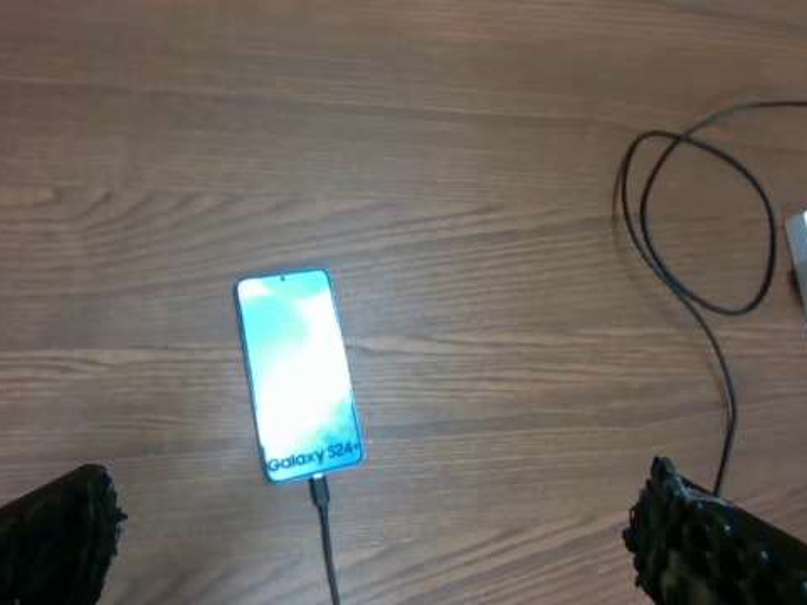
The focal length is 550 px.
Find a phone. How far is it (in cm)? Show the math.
Position in the image: (288, 310)
Edges: (282, 274), (315, 473)
Size in the image = √((315 - 282)² + (473 - 274)²) = 202 px
Real size ≈ 15.5 cm
Distance = focal length × real size / size in the image = 550 × 15.5 / 202 = 42.2 cm
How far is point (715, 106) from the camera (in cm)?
61.7
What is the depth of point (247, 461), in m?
0.41
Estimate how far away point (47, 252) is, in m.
0.40
